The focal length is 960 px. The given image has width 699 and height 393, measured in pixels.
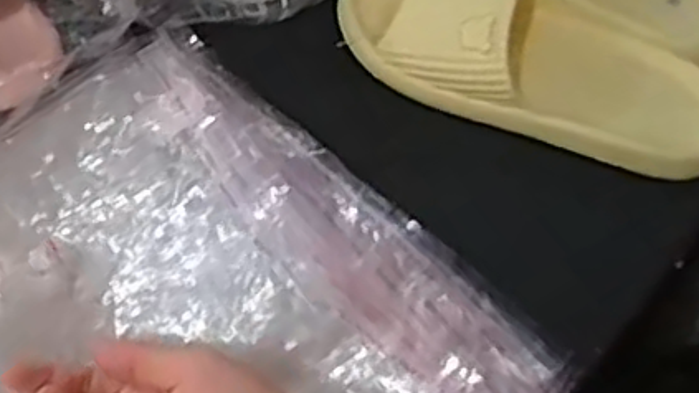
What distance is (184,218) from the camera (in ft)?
1.551

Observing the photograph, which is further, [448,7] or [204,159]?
[448,7]

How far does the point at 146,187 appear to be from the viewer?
0.478 meters

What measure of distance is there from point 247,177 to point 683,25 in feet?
0.999

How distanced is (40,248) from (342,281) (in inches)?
5.93

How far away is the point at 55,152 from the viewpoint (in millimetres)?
477

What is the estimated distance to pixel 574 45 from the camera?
604mm

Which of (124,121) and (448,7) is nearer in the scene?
(124,121)

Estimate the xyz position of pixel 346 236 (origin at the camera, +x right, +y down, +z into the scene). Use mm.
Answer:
(-2, 20, 475)

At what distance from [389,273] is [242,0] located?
0.212 m

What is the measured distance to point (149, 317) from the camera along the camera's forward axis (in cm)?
47.0

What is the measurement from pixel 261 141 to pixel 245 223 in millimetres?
65

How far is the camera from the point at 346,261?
0.463m

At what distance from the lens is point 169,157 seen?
1.567 feet

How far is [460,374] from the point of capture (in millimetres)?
456

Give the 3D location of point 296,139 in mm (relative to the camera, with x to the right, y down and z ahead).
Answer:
(-29, -31, 514)

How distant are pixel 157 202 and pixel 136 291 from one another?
0.045 meters

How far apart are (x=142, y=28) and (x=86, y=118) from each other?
106 mm

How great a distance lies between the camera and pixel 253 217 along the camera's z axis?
466mm

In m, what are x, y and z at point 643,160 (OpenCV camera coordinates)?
(0.165, -0.021, 0.554)

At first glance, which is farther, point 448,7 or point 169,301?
point 448,7
